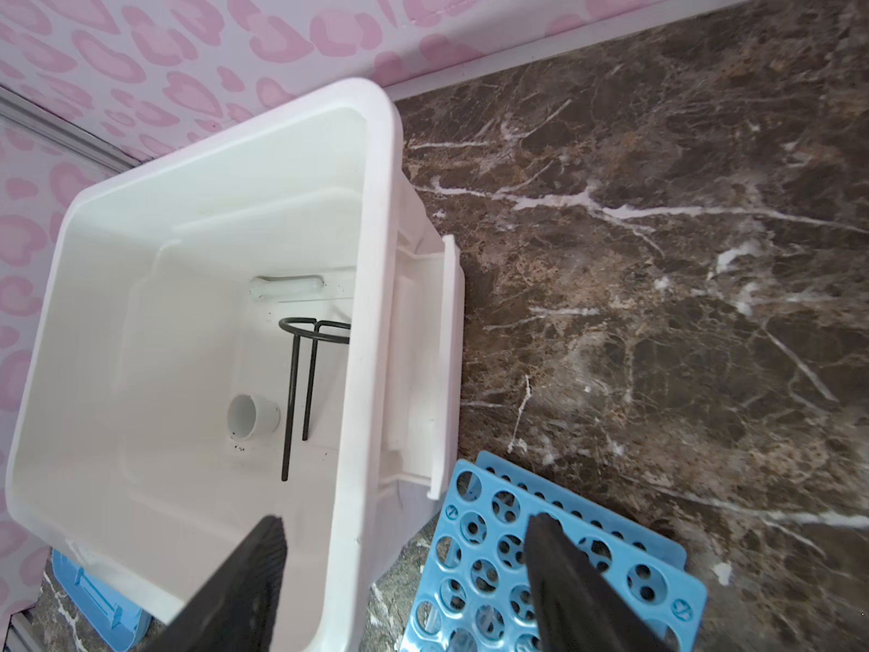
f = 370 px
After the wrist spins the camera 180 degrees about its viewing axis, where does the white cup appear, right or left?
right
If only the left half of the picture were kept, would the white cup be cropped out?
no
